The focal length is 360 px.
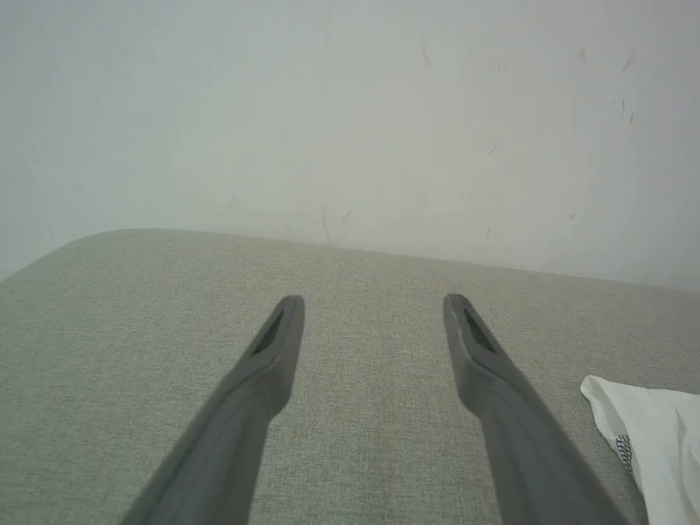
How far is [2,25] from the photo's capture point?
1.598 ft

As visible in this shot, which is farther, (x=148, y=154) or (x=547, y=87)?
(x=148, y=154)

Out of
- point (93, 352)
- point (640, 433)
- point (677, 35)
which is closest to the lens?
point (640, 433)

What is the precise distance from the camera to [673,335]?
31.2 cm

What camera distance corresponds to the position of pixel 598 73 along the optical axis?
1.405 ft

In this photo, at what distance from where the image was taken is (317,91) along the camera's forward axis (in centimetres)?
49.2

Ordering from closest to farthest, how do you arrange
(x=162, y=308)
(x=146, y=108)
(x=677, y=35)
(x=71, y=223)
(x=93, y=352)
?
(x=93, y=352), (x=162, y=308), (x=677, y=35), (x=146, y=108), (x=71, y=223)

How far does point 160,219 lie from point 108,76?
225mm

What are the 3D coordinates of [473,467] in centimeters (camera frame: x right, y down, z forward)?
(7.0, 11.7, 19.9)

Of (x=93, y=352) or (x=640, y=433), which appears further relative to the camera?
(x=93, y=352)

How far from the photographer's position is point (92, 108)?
0.542m

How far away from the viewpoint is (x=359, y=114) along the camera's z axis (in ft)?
1.643

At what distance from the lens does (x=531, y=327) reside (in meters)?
0.313

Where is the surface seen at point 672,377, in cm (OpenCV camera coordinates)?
(26.1, 9.4, 26.1)

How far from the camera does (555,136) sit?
1.572 feet

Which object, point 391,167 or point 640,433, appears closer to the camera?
point 640,433

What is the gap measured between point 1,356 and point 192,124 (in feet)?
1.265

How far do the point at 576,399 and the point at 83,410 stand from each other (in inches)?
12.52

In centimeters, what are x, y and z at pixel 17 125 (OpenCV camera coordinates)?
(-50.8, -21.0, 56.8)

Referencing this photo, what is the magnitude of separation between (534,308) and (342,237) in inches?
13.59

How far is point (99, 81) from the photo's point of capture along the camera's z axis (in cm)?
52.0

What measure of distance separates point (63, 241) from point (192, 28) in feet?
1.517

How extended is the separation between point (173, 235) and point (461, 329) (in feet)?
1.484
